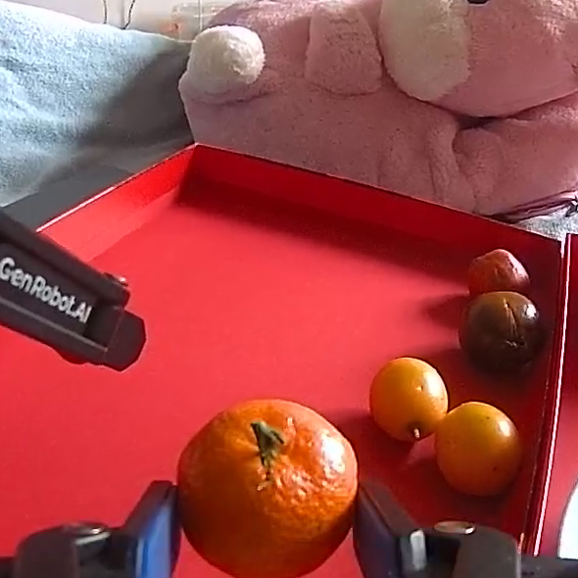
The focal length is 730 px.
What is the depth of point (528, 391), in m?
0.307
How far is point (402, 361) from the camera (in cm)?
28.2
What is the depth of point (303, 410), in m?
0.138
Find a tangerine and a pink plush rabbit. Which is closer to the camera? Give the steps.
Tangerine: at (269, 479), depth ≈ 12.6 cm
Pink plush rabbit: at (471, 81), depth ≈ 49.6 cm
Compare the depths: 12.6 < 49.6
Answer: tangerine
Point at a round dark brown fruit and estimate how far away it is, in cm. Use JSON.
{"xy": [498, 333], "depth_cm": 31.2}
